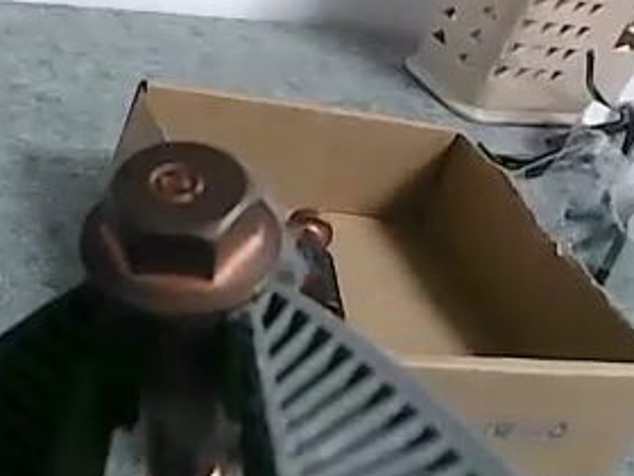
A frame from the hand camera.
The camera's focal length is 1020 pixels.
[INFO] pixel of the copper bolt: (180, 232)
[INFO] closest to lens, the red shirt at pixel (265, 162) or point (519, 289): not in the image
